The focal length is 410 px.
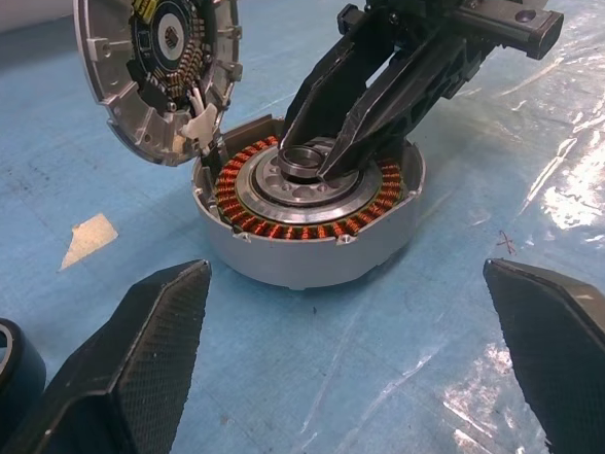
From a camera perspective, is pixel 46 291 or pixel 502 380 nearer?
pixel 502 380

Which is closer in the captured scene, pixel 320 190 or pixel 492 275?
pixel 492 275

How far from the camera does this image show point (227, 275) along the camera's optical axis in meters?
0.170

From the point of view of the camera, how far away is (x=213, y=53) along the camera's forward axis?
17.4 centimetres

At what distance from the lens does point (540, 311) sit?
0.081m

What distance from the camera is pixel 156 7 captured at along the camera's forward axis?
139 millimetres

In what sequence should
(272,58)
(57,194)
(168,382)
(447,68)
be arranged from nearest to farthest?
(168,382) < (447,68) < (57,194) < (272,58)

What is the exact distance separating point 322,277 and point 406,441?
0.190 ft

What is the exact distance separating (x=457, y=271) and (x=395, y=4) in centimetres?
11.1

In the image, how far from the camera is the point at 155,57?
14.5 cm

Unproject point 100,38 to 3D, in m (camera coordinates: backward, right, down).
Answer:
(-0.114, -0.057, -0.053)

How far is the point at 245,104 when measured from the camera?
29.3cm

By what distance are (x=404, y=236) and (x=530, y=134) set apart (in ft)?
0.436

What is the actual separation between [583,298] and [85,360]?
0.284ft

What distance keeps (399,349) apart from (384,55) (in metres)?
0.128

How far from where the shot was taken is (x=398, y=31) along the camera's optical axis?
0.559 feet

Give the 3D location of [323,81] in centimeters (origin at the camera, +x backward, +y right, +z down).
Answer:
(-16.9, 0.9, -6.0)

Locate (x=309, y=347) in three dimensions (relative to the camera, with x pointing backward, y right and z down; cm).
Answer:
(-14.2, 0.2, 4.2)

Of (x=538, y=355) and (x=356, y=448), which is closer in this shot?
(x=538, y=355)

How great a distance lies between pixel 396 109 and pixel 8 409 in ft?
0.525

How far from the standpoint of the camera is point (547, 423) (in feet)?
0.258

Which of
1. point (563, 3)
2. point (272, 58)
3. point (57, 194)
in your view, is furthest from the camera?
point (563, 3)

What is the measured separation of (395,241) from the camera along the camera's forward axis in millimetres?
152
